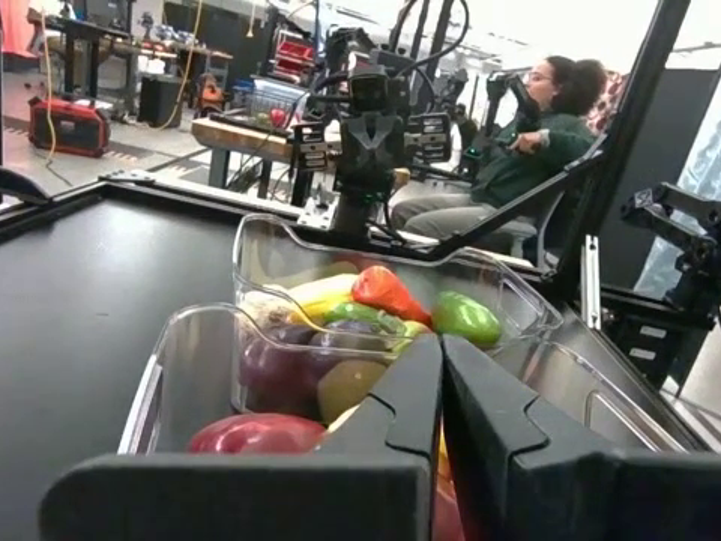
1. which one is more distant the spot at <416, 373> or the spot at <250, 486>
The spot at <416, 373>.
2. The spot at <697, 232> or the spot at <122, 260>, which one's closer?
The spot at <122, 260>.
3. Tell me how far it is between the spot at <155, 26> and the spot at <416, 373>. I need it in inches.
208.5 inches.
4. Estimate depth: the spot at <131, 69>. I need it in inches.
194.4 inches.
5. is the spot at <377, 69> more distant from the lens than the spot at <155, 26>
Nope.
